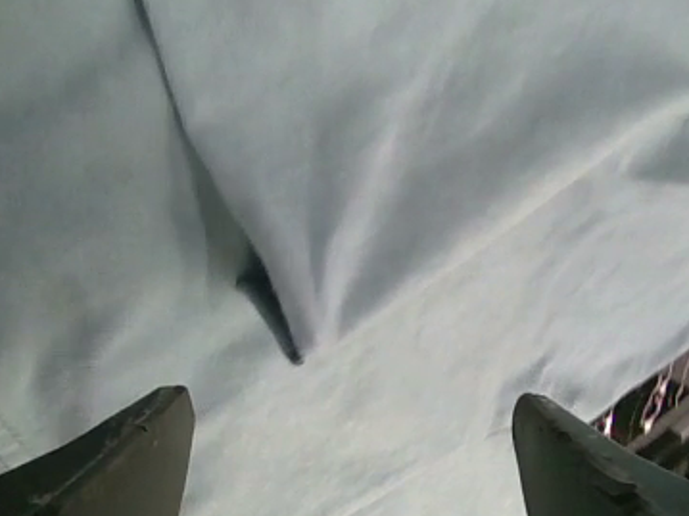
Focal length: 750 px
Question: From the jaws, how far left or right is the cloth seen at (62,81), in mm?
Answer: Left 58 mm.

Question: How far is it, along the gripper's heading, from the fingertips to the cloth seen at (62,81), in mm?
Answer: 48 mm.

